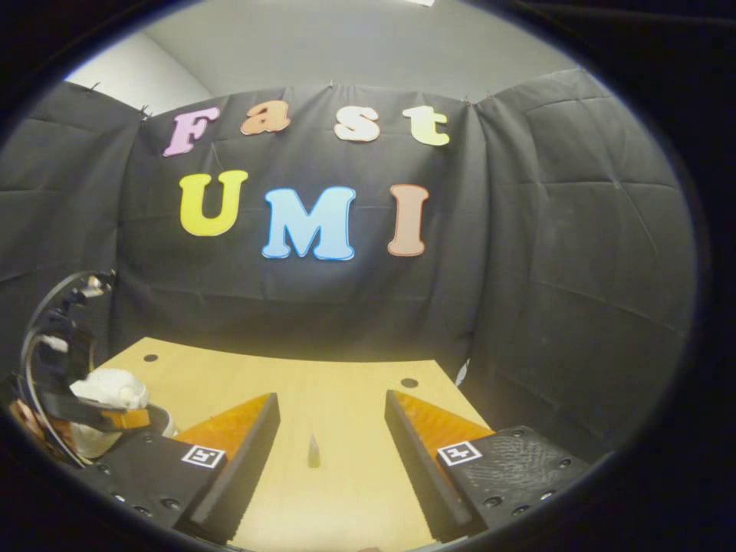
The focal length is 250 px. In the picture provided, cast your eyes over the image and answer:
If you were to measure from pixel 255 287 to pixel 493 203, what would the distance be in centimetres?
102.6

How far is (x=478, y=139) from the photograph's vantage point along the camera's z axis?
0.91 m

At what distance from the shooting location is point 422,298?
0.93 m

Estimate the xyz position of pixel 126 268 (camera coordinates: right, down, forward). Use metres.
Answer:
(-1.110, -0.051, 0.732)

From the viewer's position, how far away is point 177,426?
1.027ft

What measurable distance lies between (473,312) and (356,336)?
0.48 metres

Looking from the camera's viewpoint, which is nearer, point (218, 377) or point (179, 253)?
point (218, 377)

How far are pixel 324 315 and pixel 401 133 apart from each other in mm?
947

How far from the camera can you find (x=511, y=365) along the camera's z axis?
2.301ft

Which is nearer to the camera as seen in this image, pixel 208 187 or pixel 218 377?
pixel 218 377

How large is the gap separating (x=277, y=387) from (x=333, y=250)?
0.57m

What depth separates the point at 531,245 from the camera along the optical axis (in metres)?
0.70

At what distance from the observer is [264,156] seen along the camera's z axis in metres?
0.86

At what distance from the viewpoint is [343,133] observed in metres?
0.89

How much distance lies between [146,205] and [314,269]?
88.1 centimetres

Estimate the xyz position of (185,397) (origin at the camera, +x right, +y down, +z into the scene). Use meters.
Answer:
(-0.451, 0.357, 0.426)

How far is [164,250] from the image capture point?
811 mm

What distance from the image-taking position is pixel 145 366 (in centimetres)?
48.3

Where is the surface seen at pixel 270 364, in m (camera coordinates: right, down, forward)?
(-0.302, 0.320, 0.689)

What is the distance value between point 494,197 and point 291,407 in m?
1.08
